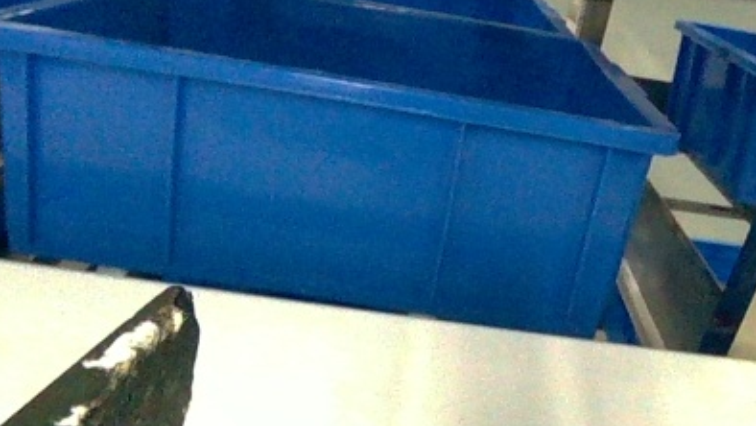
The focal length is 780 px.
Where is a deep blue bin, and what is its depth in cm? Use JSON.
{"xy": [221, 133], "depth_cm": 50.8}
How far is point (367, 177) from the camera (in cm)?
51.7
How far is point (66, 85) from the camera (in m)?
0.50
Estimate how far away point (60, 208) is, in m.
0.53
